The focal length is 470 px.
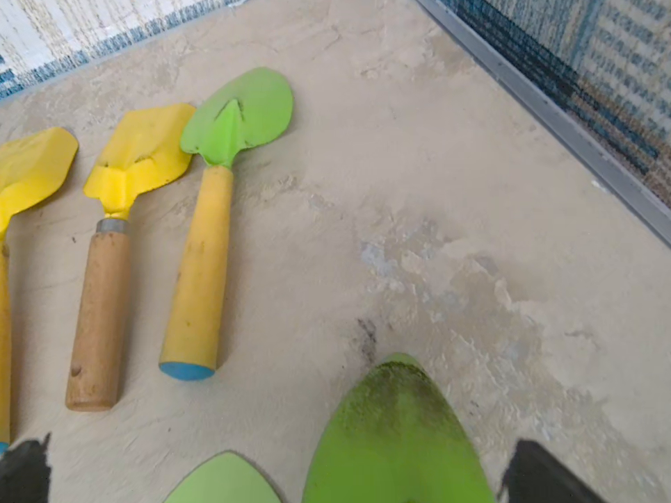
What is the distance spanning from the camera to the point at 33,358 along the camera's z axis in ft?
0.76

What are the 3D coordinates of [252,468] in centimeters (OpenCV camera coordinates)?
(-3.6, 8.4, 20.1)

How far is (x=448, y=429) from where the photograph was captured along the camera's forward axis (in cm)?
19.8

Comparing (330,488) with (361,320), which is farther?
(361,320)

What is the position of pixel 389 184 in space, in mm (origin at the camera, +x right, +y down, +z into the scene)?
(29, -36, 267)

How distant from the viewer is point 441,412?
20.3 centimetres

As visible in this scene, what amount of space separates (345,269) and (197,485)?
0.11 meters

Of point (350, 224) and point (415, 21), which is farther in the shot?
point (415, 21)

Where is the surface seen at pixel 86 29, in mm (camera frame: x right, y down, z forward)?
(-216, -179, 369)

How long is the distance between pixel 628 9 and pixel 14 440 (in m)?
0.37

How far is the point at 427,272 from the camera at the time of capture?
239 millimetres

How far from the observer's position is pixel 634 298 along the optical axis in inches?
8.88

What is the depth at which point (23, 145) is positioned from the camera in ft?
0.95

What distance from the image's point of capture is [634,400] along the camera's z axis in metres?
0.21

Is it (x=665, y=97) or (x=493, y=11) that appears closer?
(x=665, y=97)

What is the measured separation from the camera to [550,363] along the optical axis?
0.22 m

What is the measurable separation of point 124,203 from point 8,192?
0.235 ft

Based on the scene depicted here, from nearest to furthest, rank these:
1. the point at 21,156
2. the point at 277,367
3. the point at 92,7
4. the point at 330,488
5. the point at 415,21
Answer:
the point at 330,488 → the point at 277,367 → the point at 21,156 → the point at 415,21 → the point at 92,7

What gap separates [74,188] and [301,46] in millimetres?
184

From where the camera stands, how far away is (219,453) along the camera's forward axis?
20.6 centimetres

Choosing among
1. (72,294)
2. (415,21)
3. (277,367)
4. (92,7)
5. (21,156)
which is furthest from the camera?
(92,7)

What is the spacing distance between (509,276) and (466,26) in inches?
9.68
